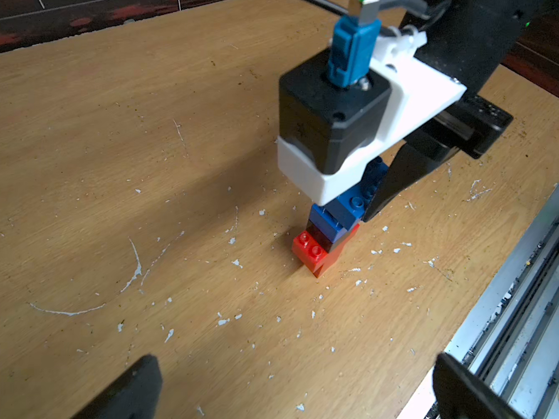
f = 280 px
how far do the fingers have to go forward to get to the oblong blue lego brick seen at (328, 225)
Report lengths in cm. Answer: 13.7
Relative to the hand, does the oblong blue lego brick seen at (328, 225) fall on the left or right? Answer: right
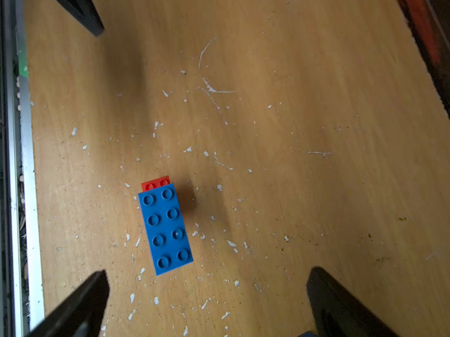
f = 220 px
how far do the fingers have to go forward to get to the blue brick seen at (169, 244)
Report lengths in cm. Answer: 6.9
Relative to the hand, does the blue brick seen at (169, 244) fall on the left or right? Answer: left
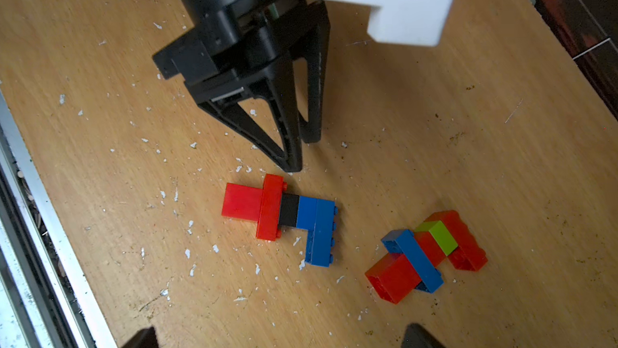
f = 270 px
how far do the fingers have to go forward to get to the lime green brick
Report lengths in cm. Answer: 18.4
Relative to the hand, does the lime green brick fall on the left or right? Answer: right
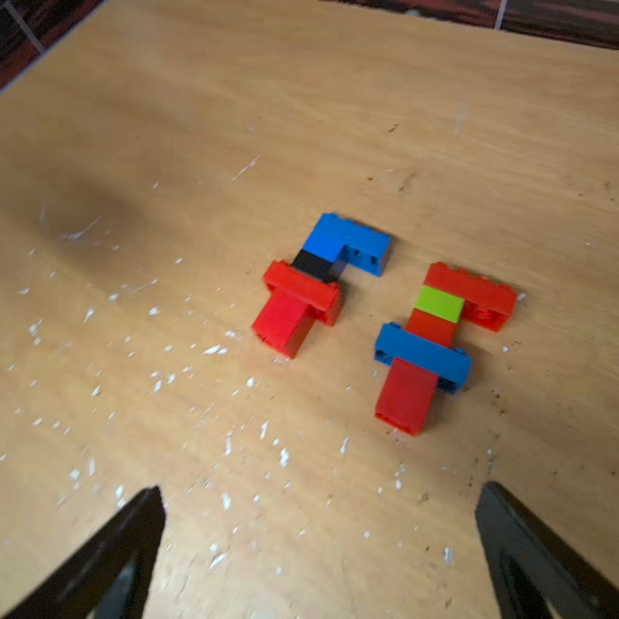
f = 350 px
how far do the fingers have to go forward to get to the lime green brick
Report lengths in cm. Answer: 16.4
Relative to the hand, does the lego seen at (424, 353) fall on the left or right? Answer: right
